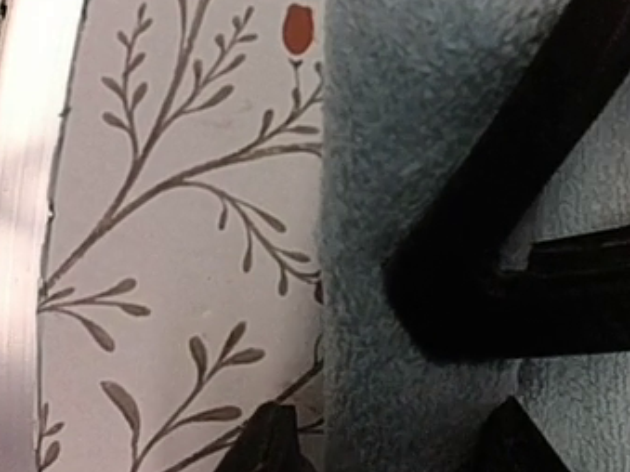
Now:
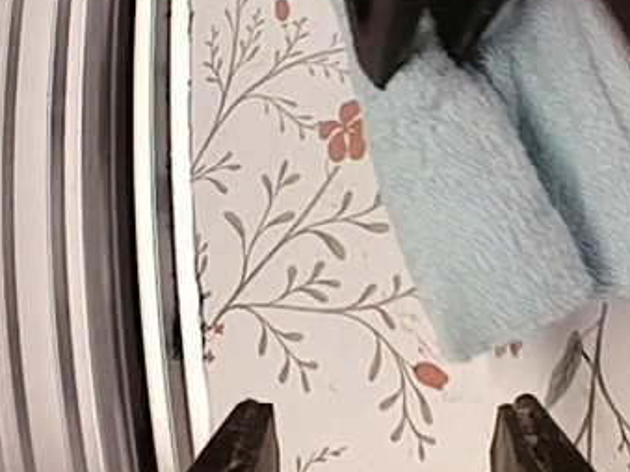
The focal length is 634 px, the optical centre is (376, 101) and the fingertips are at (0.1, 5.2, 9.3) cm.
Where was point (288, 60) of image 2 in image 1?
[287, 137]
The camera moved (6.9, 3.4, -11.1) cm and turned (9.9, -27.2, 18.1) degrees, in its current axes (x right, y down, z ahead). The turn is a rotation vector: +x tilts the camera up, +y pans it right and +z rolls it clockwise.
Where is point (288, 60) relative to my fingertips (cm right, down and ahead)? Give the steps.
Match in image 1: (287, 137)
Lens distortion: small
Without the rotation = (287, 137) rotated by (-9.9, 27.2, -18.1) degrees = (631, 232)
Shift in x = 631 − 288 = 343 px
Pixels from centre = 631 − 376 = 255 px
Depth = (focal length × move right − pixels from centre × move ahead) ÷ shift = (634 × 6.9 − 255 × (-11.1)) ÷ 343 = (4374.6 − (-2830.5)) ÷ 343 = 7205.1 ÷ 343 = 21.0 cm
Right of the camera = (x − centre x) × depth ÷ focal length = (288 − 376) × 21.0 ÷ 634 = -2.9 cm
Down from the camera = (y − centre y) × depth ÷ focal length = (60 − 101) × 21.0 ÷ 634 = -1.4 cm
Offset = (right, down, depth) − fingertips = (-2.9, -1.4, 21.0) − (0.1, 5.2, 9.3) = (-3.0, -6.6, 11.7) cm
Between the fingers? no
